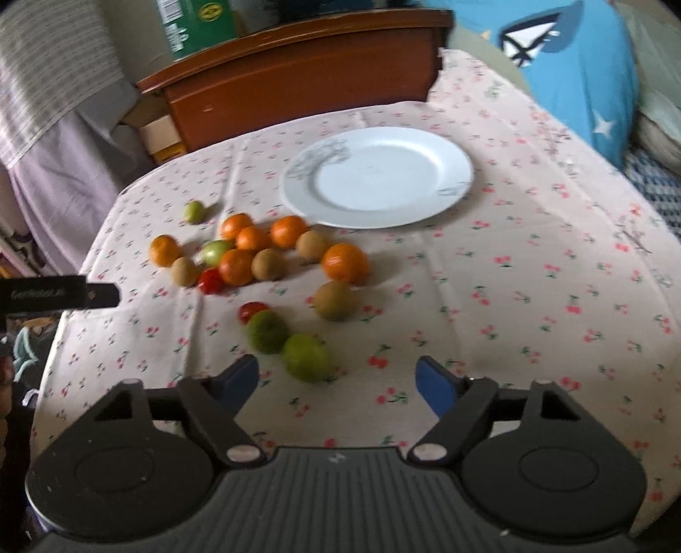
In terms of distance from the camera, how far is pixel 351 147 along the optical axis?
0.379m

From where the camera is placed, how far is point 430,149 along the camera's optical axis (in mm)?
342

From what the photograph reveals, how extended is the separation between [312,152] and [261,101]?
0.171 m

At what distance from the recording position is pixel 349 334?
0.220 metres

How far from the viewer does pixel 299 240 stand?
0.263 meters

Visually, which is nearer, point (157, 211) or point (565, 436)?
point (565, 436)

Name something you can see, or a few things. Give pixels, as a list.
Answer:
- blue cushion (574, 72)
- small red tomato (251, 311)

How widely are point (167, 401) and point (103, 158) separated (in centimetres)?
69.1

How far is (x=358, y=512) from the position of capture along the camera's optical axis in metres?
0.041

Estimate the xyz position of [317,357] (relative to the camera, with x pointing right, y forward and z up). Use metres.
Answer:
(-0.011, 0.188, -0.043)

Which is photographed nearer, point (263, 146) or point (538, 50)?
point (538, 50)

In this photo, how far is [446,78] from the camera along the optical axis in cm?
39.3

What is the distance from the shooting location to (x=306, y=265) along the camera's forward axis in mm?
269

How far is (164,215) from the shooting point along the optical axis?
37.8 cm

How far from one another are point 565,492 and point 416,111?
50.8 cm

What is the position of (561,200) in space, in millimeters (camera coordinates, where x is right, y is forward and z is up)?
(216, 240, 82)

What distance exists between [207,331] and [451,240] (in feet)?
0.716

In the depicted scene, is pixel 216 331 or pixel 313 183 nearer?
pixel 216 331
